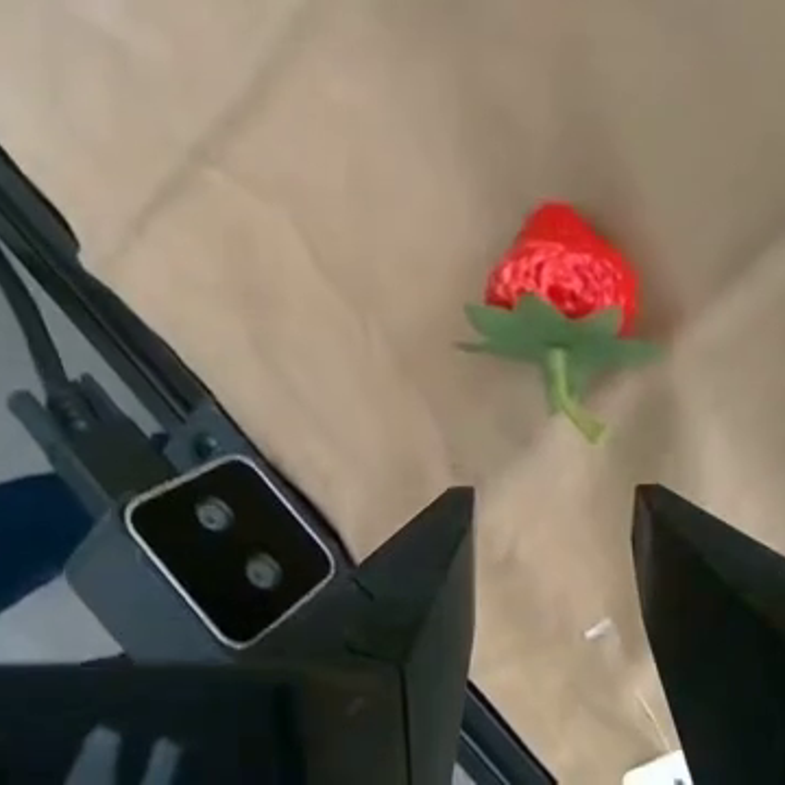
To be level with the red toy strawberry at pixel <557, 317>, the gripper must still advance 4.7 cm.
